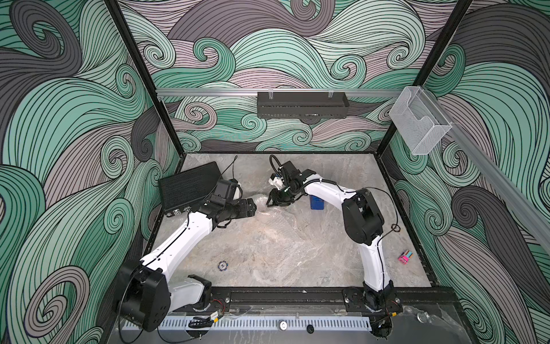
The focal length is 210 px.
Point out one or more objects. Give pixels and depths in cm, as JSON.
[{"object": "pink small box", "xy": [403, 258], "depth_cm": 82.3}, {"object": "black ribbed case", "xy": [181, 192], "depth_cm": 98.4}]
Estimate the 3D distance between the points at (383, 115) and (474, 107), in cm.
41.1
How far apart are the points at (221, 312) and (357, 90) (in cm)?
107.3
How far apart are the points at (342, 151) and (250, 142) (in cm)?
56.2
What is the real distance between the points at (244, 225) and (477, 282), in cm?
85.1
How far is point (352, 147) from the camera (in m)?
1.252
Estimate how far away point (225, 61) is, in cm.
88.6
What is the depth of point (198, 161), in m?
1.196
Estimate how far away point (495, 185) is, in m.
0.600
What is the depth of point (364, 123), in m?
1.136
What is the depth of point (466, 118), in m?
0.724
